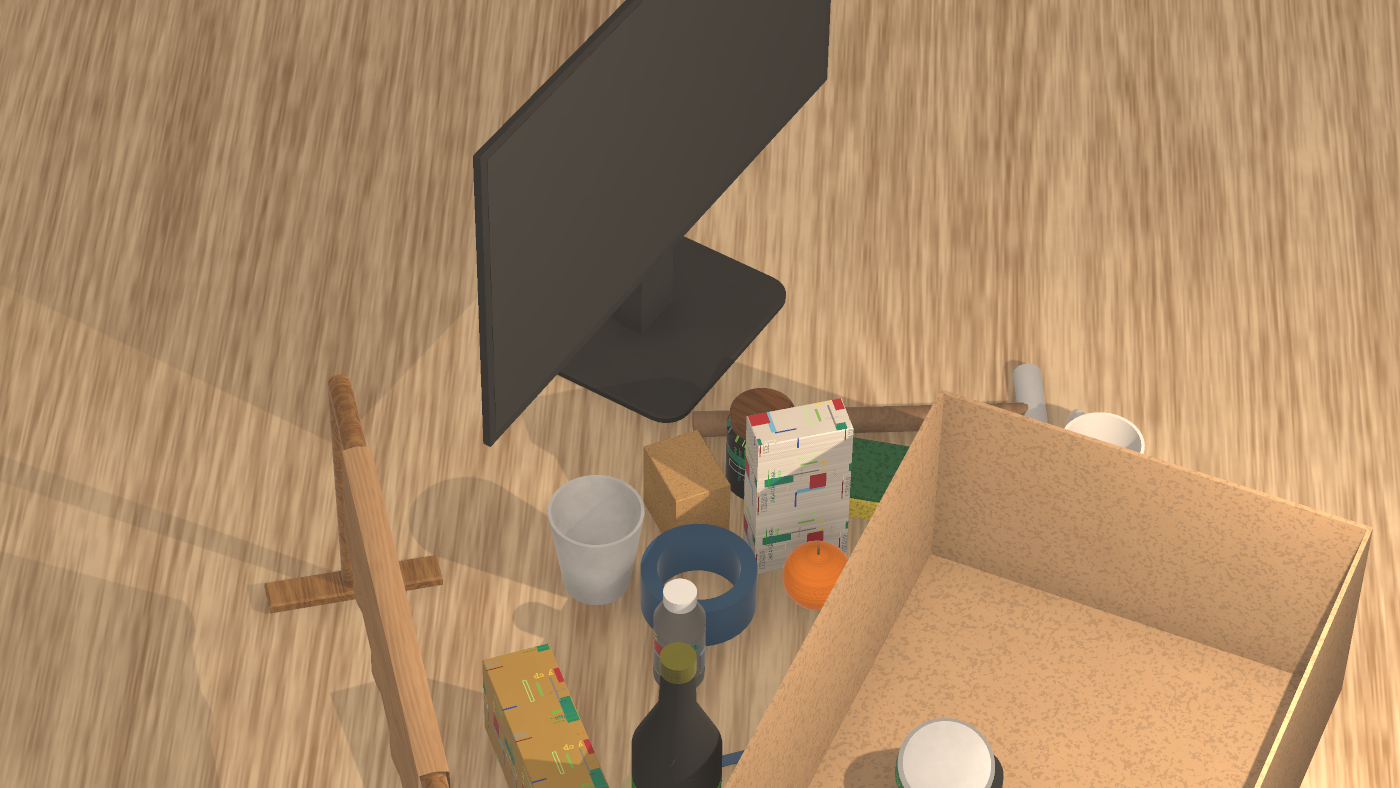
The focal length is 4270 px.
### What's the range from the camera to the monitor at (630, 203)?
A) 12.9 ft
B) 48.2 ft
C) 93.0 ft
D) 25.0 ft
A

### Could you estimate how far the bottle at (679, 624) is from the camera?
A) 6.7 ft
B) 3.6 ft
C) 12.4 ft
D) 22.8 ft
C

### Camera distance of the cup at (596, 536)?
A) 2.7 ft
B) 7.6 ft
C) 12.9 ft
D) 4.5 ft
C

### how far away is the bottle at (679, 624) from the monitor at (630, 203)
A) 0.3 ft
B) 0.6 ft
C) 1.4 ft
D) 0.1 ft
C

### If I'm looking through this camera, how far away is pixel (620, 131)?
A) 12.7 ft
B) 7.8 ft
A

